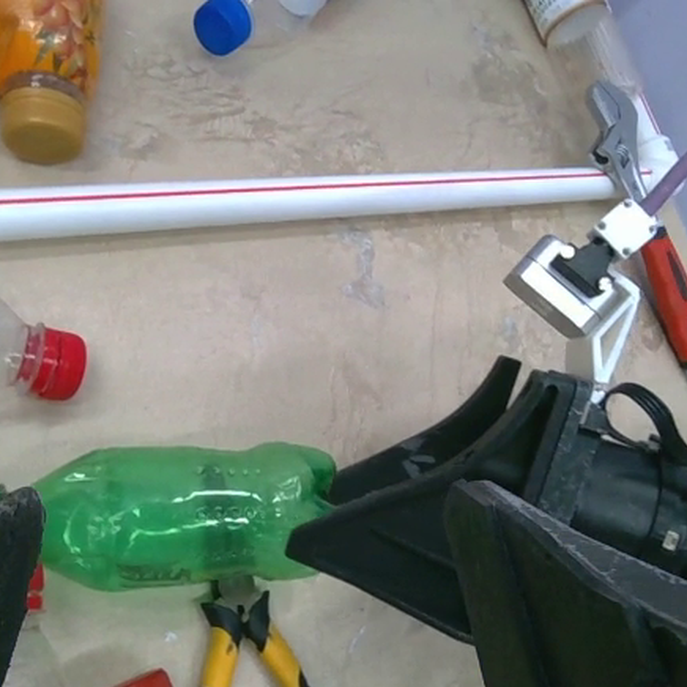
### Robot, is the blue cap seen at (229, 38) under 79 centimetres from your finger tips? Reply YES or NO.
YES.

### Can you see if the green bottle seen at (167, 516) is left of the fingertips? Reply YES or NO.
YES.

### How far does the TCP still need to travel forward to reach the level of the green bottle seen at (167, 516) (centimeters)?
6.3

